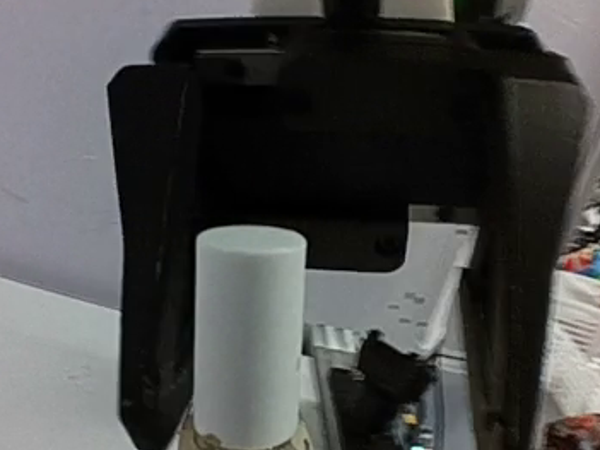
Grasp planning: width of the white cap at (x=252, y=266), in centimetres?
~1.5 centimetres.

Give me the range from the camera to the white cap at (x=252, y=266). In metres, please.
~0.075 metres.

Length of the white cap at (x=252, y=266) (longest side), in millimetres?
~32 millimetres.

